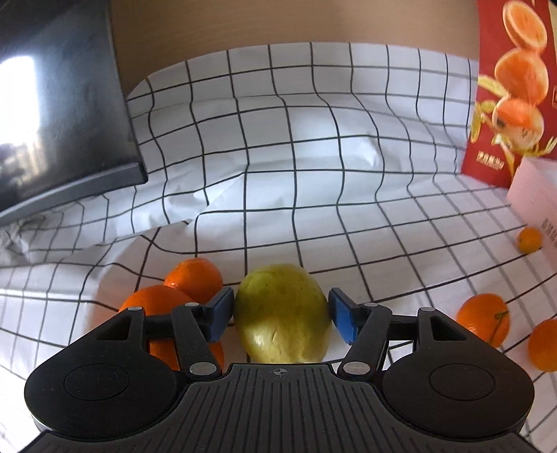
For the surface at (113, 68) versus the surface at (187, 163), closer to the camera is the surface at (113, 68).
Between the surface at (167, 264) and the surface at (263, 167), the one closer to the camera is the surface at (167, 264).
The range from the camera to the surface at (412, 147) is twenty-six centimetres.
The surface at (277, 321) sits twelve centimetres from the camera.
